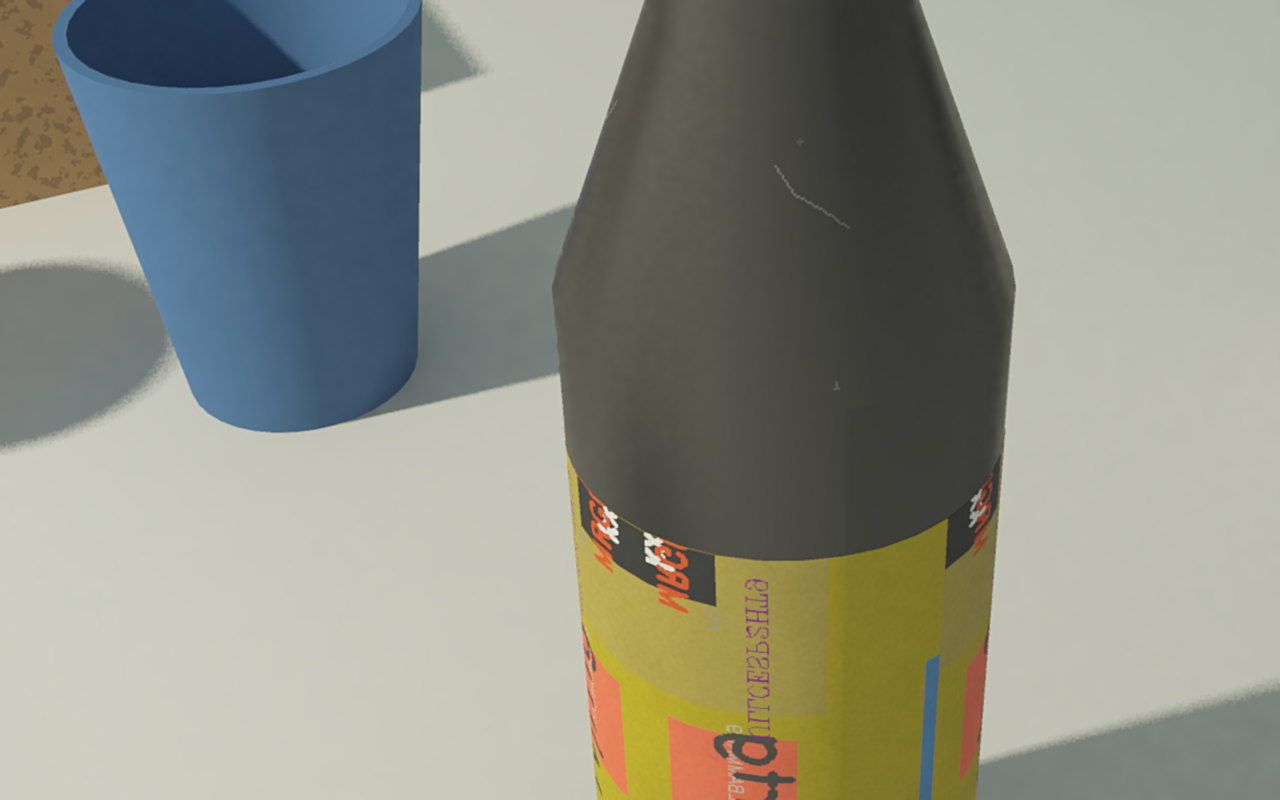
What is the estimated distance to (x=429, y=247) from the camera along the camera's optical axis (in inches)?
20.73

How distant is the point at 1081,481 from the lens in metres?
0.431

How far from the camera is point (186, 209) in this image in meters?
0.416

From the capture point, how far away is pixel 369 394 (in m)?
0.463

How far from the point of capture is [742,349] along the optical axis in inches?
8.86

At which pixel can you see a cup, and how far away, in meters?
(265,190), 0.412 meters

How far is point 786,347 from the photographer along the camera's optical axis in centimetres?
22.4

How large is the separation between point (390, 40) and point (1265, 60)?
1.005 feet

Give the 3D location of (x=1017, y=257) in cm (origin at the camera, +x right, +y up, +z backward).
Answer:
(10.0, 3.8, -50.8)

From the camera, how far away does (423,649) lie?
39.8 cm

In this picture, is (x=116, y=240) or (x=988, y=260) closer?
(x=988, y=260)

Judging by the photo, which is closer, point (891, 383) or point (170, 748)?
point (891, 383)

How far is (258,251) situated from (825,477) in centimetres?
22.2

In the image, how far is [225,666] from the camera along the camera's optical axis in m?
0.396

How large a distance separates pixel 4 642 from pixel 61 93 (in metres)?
0.197

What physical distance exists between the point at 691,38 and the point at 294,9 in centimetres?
26.8

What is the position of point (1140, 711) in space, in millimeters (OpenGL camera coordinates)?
(97, -60, -374)

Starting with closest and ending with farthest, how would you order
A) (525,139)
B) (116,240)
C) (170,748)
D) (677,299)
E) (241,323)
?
(677,299) < (170,748) < (241,323) < (116,240) < (525,139)
